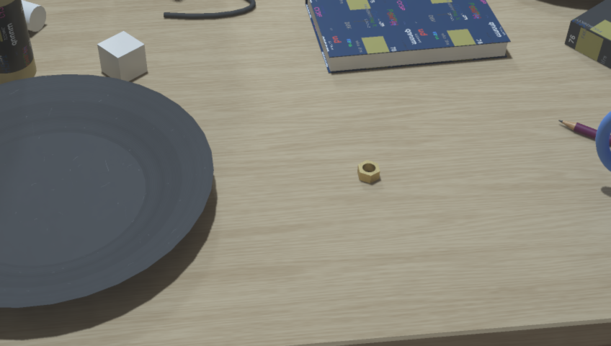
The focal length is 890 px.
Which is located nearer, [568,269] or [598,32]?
[568,269]

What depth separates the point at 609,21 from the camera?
82.5 cm

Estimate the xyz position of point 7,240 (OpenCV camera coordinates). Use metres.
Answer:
(-0.214, 0.048, 0.638)

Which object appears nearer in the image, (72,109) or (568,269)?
(568,269)

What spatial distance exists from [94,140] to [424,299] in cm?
29.7

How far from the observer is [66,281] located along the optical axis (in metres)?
0.60

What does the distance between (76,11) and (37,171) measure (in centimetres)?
23.3

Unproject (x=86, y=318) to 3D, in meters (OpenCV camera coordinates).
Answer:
(-0.146, 0.098, 0.593)

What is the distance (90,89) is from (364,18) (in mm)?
265

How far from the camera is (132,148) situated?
2.335 feet

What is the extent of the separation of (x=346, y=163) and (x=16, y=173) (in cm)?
25.9

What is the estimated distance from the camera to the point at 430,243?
2.139 ft

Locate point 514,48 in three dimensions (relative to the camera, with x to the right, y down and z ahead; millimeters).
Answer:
(198, -117, 837)

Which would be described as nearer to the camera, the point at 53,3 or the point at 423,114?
the point at 423,114

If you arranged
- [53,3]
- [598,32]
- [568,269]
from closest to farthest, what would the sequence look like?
[568,269] < [598,32] < [53,3]

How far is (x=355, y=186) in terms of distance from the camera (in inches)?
27.33

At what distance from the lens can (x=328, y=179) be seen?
2.294 ft

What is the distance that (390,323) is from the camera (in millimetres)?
597

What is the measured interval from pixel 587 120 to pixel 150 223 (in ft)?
1.25

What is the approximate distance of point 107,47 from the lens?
0.77 m

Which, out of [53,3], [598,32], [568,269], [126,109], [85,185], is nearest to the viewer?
[568,269]

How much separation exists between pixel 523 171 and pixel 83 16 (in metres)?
0.44

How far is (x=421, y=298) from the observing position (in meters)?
0.61
